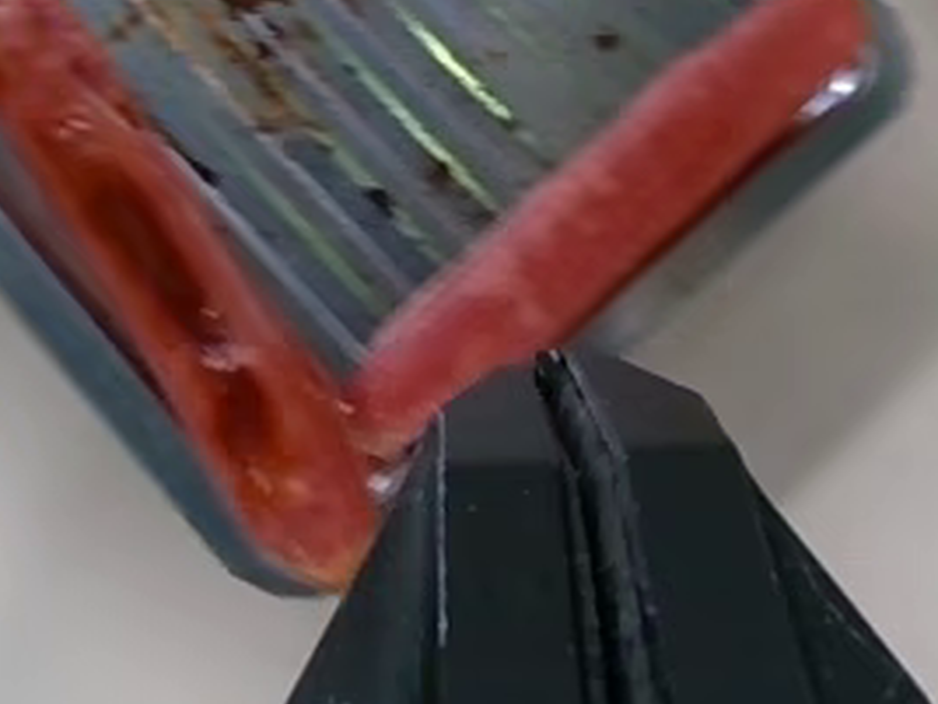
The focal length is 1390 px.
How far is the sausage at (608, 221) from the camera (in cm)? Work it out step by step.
Actual size ≈ 1.9 cm
Edge pixels: (561, 168), (645, 262)
Size in the image = √((645 − 561)² + (262 − 168)²) = 126 px
Depth = focal length × actual size ÷ size in the image = 1390 × 1.9 ÷ 126 = 21.0 cm
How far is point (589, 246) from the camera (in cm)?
20.1
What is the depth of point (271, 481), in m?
0.185
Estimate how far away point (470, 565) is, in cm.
6.9
